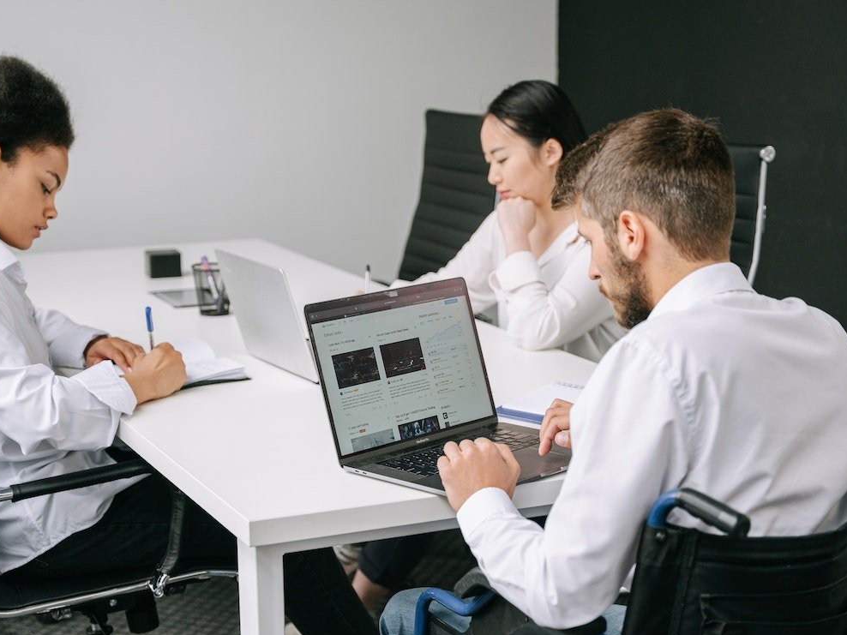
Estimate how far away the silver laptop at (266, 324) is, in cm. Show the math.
Opposite edges: (217, 250), (317, 382)
Physical span ~ 32.4 cm
Span in pixels = sqrt((317 - 217)**2 + (382 - 250)**2) = 166 px
Focal length ~ 1110 px
Depth = focal length * physical span / span in pixels = 1110 * 32.4 / 166 = 216.7 cm
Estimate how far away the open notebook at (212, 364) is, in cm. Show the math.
Opposite edges: (186, 376), (249, 376)
Physical span ~ 12.1 cm
Span in pixels = 249 - 186 = 63 px
Depth = focal length * physical span / span in pixels = 1110 * 12.1 / 63 = 213.2 cm
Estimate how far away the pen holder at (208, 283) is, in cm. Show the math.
Opposite edges: (203, 258), (214, 316)
Physical span ~ 14.9 cm
Span in pixels = sqrt((214 - 203)**2 + (316 - 258)**2) = 59 px
Depth = focal length * physical span / span in pixels = 1110 * 14.9 / 59 = 280.3 cm
